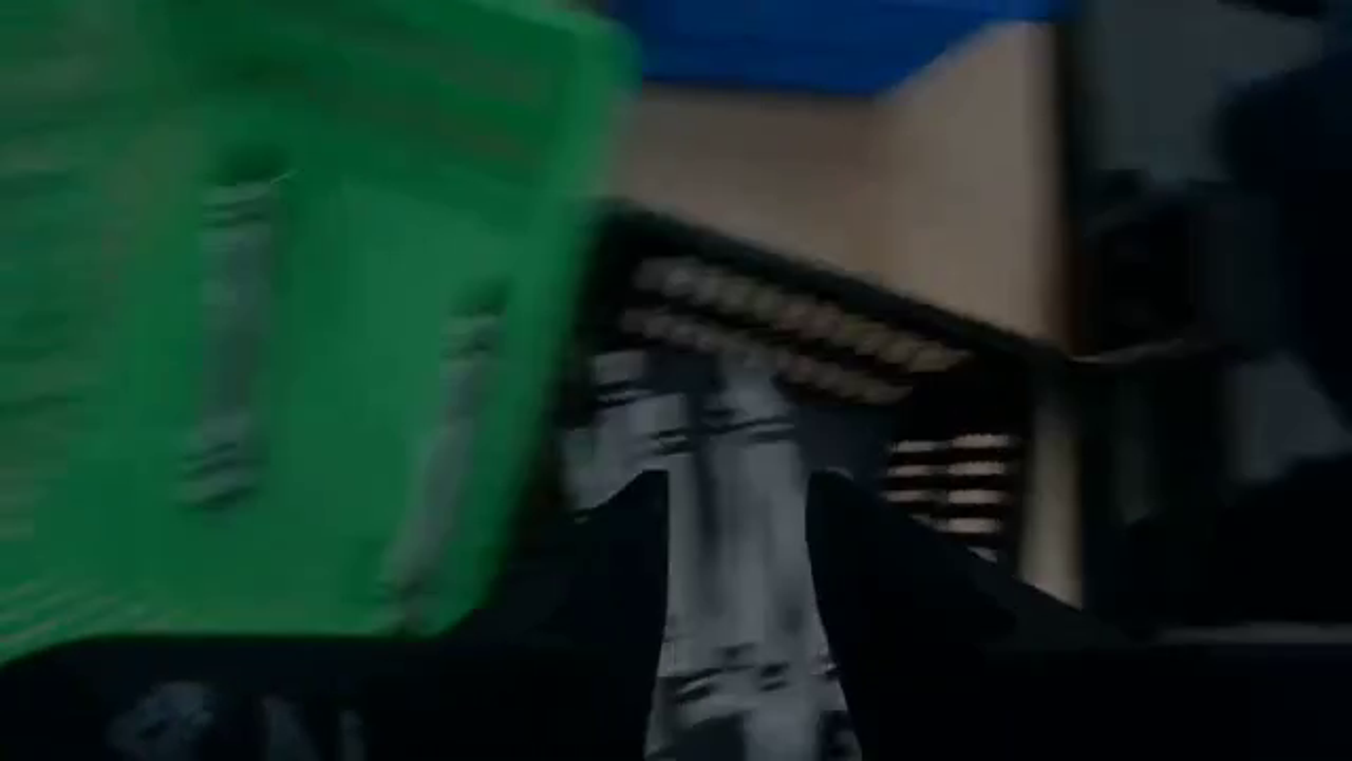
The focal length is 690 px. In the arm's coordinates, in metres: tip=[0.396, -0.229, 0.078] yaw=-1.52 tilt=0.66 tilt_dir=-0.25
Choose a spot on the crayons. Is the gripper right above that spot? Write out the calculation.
Crayons: pixel (729, 529)
Spot straight below the gripper: (656, 535)
Gap right in the image ≈ 0.018 m
Gap up in the image ≈ 0.001 m
Image right, in the arm's axes = (cos(yaw), sin(yaw)) = (cos(-1.52), sin(-1.52)) = (0.051, -0.999)
Image up, in the arm's axes = (-sin(yaw), cos(yaw)) = (0.999, 0.051)
Move = gap right * image right + gap up * image up = 0.018 * (0.051, -0.999) + 0.001 * (0.999, 0.051) = (0.002, -0.018) m
Goal = tip + move = (0.396, -0.229) + (0.002, -0.018) = (0.398, -0.247) m
Length of the move = sqrt(0.002^2 + (-0.018)^2) = 0.018 m
Lined up (within 0.02 m)? 0.018 < 0.02, so yes
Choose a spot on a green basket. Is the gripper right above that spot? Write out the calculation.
Green basket: pixel (275, 297)
Spot straight below the gripper: (656, 535)
Gap right in the image ≈ -0.098 m
Gap up in the image ≈ 0.056 m
Image right, in the arm's axes = (cos(yaw), sin(yaw)) = (cos(-1.52), sin(-1.52)) = (0.051, -0.999)
Image up, in the arm's axes = (-sin(yaw), cos(yaw)) = (0.999, 0.051)
Move = gap right * image right + gap up * image up = -0.098 * (0.051, -0.999) + 0.056 * (0.999, 0.051) = (0.051, 0.101) m
Goal = tip + move = (0.396, -0.229) + (0.051, 0.101) = (0.447, -0.128) m
Length of the move = sqrt(0.051^2 + 0.101^2) = 0.113 m
Lined up (within 0.02 m)? 0.113 >= 0.02, so no
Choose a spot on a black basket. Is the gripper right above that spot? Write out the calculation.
Black basket: pixel (930, 423)
Spot straight below the gripper: (656, 535)
Gap right in the image ≈ 0.069 m
Gap up in the image ≈ 0.028 m
Image right, in the arm's axes = (cos(yaw), sin(yaw)) = (cos(-1.52), sin(-1.52)) = (0.051, -0.999)
Image up, in the arm's axes = (-sin(yaw), cos(yaw)) = (0.999, 0.051)
Move = gap right * image right + gap up * image up = 0.069 * (0.051, -0.999) + 0.028 * (0.999, 0.051) = (0.031, -0.068) m
Goal = tip + move = (0.396, -0.229) + (0.031, -0.068) = (0.427, -0.297) m
Length of the move = sqrt(0.031^2 + (-0.068)^2) = 0.075 m
Lined up (within 0.02 m)? 0.075 >= 0.02, so no
